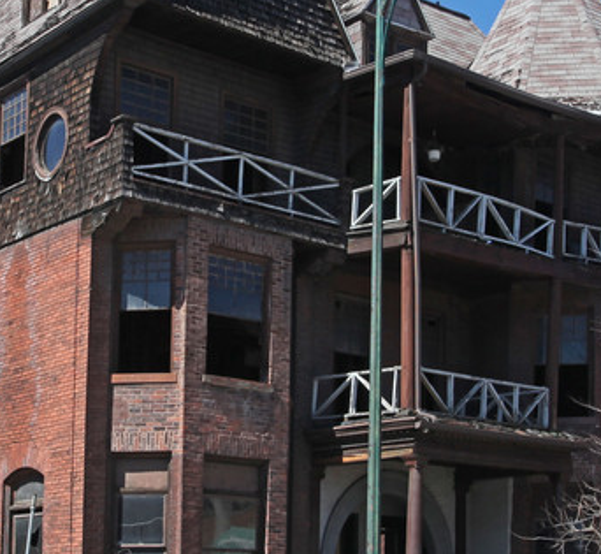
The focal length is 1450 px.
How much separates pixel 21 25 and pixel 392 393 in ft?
30.1

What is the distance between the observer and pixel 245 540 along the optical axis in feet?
73.2

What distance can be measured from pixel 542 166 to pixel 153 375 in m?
10.0

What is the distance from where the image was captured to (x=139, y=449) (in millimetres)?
21552

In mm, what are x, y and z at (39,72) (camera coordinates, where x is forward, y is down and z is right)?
(24003, -3404, -4349)

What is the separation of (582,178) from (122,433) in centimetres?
1184

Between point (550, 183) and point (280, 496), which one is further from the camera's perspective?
point (550, 183)

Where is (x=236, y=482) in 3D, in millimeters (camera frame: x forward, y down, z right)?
(22358, 3178, -990)

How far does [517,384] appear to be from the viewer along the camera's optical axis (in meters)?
25.3

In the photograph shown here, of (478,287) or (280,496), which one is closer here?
(280,496)

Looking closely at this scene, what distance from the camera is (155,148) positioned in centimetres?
2273

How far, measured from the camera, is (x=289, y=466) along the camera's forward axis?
23.0m

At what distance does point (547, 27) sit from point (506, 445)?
9.87m

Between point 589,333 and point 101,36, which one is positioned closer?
point 101,36

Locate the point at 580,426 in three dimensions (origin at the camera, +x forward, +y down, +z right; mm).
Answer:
(27161, 2756, 5146)

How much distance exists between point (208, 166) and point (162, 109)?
1.17m

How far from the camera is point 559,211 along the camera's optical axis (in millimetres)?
26377

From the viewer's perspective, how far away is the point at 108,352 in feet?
71.7

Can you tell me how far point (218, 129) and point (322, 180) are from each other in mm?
1950

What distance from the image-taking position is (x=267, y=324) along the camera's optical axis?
2304 centimetres

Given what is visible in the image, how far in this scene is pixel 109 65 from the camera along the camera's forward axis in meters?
22.7
